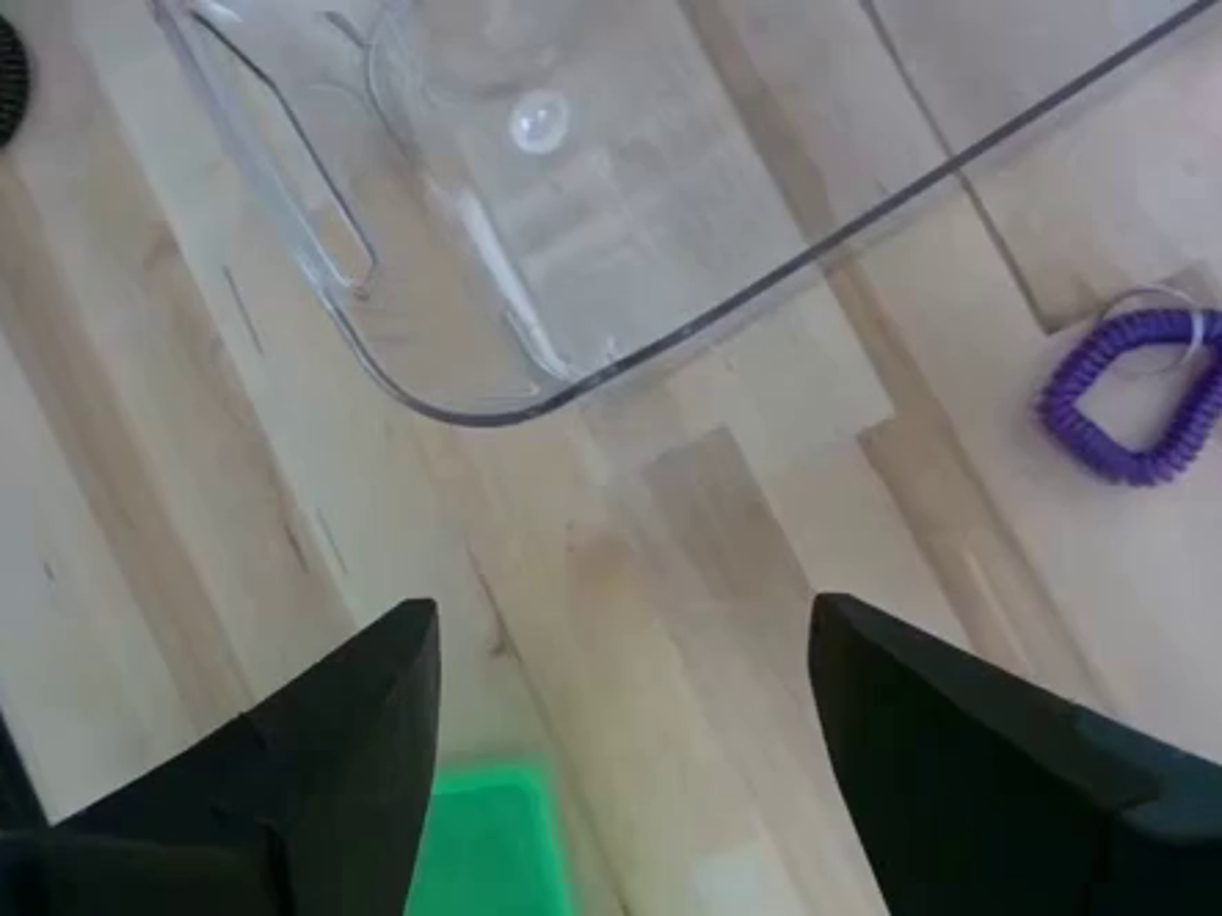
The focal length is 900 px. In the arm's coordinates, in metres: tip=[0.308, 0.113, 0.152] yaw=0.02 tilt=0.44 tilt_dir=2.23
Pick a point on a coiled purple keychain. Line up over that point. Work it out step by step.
Coiled purple keychain: pixel (1220, 332)
Where the gripper would land: (743, 555)
Gap right in the image ≈ 0.121 m
Gap up in the image ≈ 0.060 m
Image right, in the arm's axes = (cos(yaw), sin(yaw)) = (cos(0.02), sin(0.02)) = (1.000, 0.020)
Image up, in the arm's axes = (-sin(yaw), cos(yaw)) = (-0.020, 1.000)
Move = gap right × image right + gap up × image up = 0.121 × (1.000, 0.020) + 0.060 × (-0.020, 1.000) = (0.120, 0.062) m
New position = tip + move = (0.308, 0.113) + (0.120, 0.062) = (0.428, 0.175) m
Length of the move = √(0.120² + 0.062²) = 0.135 m
Lined up to begin with (within 0.02 m)? 0.135 ≥ 0.02, so no
